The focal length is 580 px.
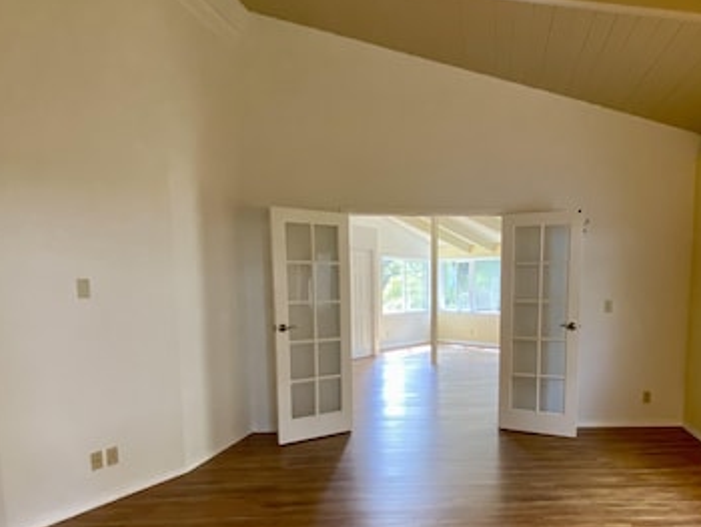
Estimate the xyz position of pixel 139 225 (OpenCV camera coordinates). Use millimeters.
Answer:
(-1294, -210, 3970)

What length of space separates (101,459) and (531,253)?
11.9 feet

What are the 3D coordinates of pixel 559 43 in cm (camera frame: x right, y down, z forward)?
(144, -148, 398)

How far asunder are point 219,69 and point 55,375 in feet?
8.70

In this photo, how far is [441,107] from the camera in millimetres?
5245

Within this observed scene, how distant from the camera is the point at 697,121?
452cm

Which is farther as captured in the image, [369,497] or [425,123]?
[425,123]

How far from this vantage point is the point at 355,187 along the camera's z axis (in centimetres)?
530

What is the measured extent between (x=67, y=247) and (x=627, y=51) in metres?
3.61

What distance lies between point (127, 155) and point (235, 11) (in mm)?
1815

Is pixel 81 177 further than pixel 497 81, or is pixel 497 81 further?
pixel 497 81

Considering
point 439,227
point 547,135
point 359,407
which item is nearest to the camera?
point 547,135

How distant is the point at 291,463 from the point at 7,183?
2.46 m

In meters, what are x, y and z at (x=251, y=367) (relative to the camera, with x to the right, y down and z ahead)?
(-0.83, 0.93, 5.17)

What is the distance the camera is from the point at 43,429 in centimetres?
337

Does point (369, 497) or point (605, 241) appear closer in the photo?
point (369, 497)

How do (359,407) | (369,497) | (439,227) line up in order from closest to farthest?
(369,497)
(359,407)
(439,227)

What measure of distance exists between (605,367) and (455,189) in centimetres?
211

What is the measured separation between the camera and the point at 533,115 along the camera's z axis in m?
5.12

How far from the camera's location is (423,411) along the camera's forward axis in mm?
5694

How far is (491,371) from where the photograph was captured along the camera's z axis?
788 centimetres

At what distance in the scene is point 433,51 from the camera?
16.3ft

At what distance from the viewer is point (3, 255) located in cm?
328
